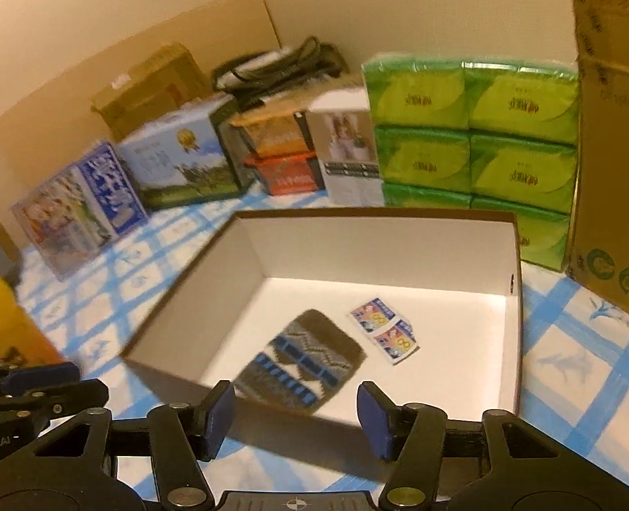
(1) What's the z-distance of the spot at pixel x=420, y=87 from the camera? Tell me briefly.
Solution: Looks like 405 mm.
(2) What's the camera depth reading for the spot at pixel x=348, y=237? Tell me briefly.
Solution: Maybe 437 mm.
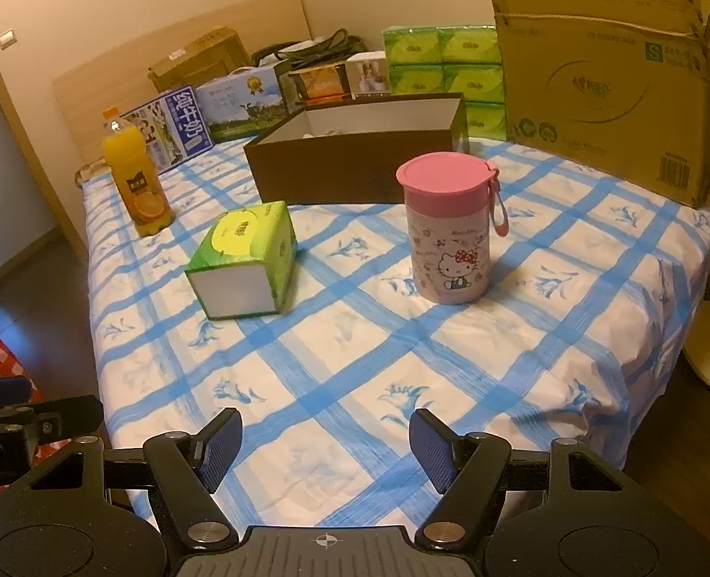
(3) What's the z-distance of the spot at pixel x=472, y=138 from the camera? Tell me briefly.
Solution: Looks like 780 mm.
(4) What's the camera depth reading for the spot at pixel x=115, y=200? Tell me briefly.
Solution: Maybe 993 mm.
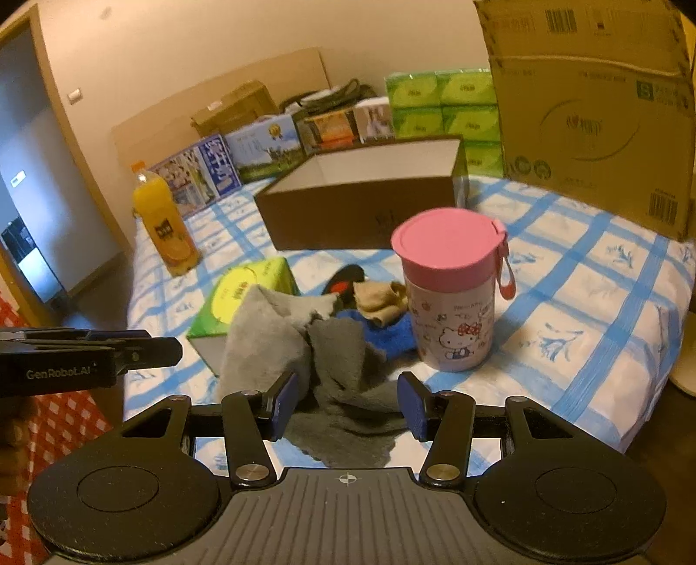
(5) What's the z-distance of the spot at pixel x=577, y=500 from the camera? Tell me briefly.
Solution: Looks like 40 mm.
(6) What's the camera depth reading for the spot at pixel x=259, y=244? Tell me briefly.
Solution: Maybe 652 mm.
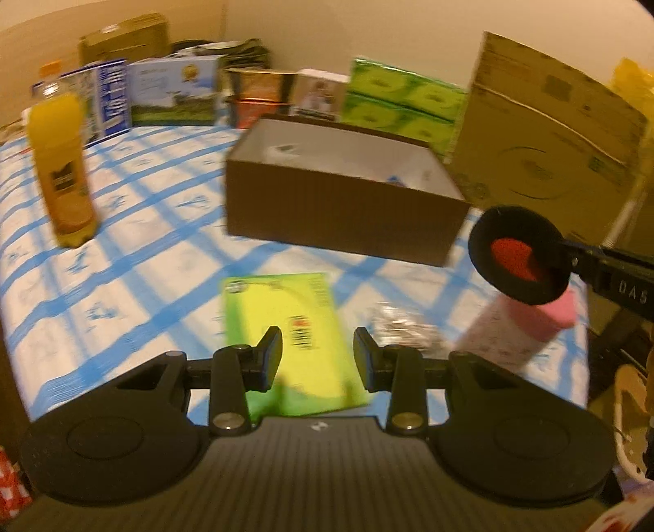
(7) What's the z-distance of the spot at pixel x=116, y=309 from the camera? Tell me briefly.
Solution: Looks like 297 mm.
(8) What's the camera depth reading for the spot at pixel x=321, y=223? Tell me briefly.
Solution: Maybe 410 mm.
